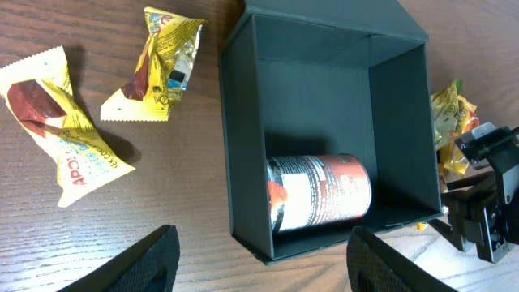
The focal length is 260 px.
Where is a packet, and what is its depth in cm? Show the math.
Location: (35, 80)
Edge pixels: (25, 59), (96, 187)
Size in pixels = sqrt((96 - 25)^2 + (187 - 59)^2) = 146 px
Real size: about 10.2 cm
Distance from the camera = focal length * real size / size in pixels = 260 * 10.2 / 146 = 18.2 cm
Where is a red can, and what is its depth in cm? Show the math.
Location: (319, 186)
Edge pixels: (317, 156), (322, 224)
Size in pixels = sqrt((322 - 317)^2 + (224 - 156)^2) = 68 px
Real size: about 5.8 cm
Distance from the camera = focal length * real size / size in pixels = 260 * 5.8 / 68 = 22.2 cm
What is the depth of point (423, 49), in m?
0.269
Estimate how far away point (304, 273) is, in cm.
28.3
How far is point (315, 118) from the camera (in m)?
0.300
